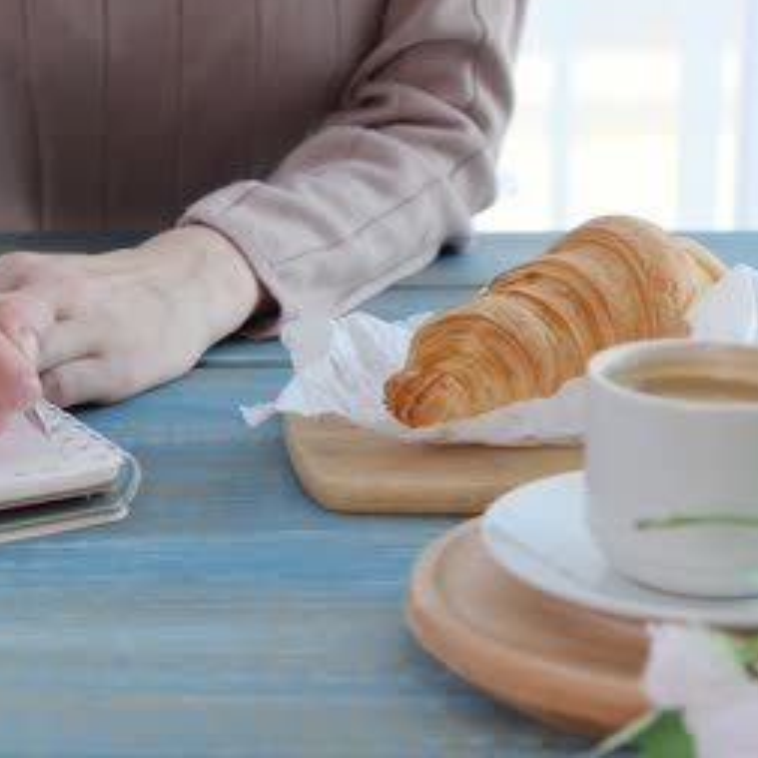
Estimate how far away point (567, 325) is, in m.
1.039
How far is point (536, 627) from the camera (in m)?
0.835
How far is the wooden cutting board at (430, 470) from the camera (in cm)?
98.7
